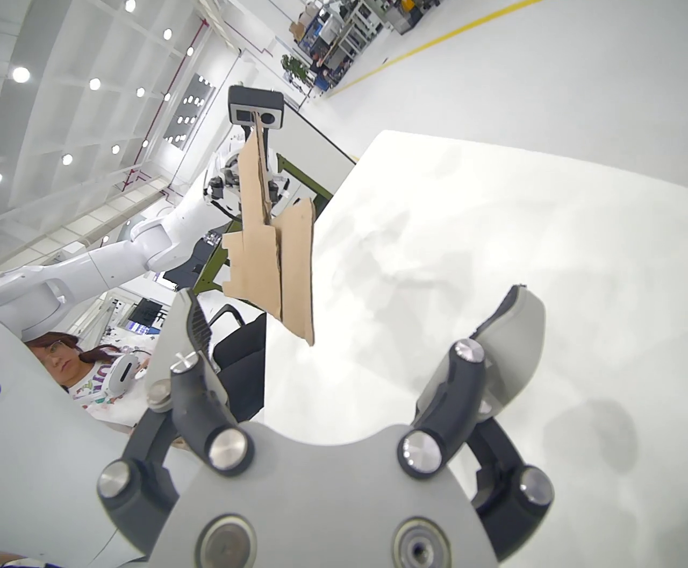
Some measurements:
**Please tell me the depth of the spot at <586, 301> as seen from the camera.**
18.0 centimetres

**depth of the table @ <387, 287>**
37.6 centimetres

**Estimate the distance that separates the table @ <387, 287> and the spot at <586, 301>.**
22.8 centimetres

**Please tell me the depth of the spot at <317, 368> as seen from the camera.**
42.6 centimetres

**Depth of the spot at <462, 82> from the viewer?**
128.9 centimetres

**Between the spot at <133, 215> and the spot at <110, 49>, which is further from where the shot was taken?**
the spot at <133, 215>

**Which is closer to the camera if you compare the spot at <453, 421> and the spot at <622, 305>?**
the spot at <453, 421>

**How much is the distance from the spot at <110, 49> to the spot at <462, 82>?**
539.6 centimetres

